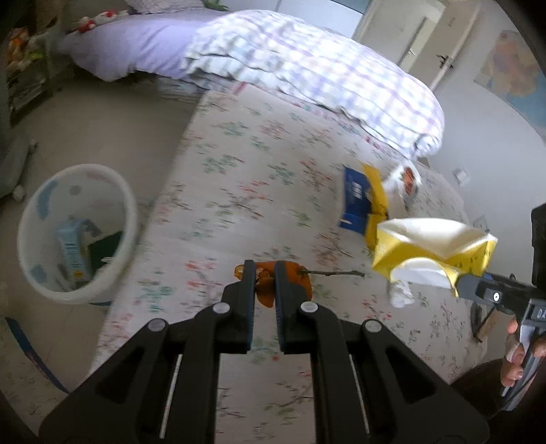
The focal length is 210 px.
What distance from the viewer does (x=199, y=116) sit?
31.4cm

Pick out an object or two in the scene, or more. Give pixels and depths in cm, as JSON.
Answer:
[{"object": "bed", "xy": [238, 191], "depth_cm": 24.7}, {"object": "orange peel", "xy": [269, 287], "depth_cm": 11.7}]

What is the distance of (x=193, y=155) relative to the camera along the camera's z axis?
0.258 meters

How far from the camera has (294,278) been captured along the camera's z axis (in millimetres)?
136

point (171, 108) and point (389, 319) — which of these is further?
point (171, 108)

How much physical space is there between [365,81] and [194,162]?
396 millimetres

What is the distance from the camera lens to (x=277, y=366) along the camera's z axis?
155 mm

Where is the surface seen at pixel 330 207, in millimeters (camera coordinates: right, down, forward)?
(90, -11, 277)

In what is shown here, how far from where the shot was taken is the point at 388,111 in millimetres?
360

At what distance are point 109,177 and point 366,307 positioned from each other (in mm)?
361

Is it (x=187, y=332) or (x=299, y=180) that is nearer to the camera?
(x=187, y=332)

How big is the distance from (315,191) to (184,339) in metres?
0.254

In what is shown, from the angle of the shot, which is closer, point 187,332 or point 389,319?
point 187,332

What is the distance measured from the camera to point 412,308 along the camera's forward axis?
0.226 meters

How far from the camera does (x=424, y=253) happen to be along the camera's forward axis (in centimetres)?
14.9

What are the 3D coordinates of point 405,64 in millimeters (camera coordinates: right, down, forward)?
(2344, -2499, 2207)

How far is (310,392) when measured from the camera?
14.5 centimetres

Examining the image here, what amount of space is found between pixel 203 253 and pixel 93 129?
34.08 inches
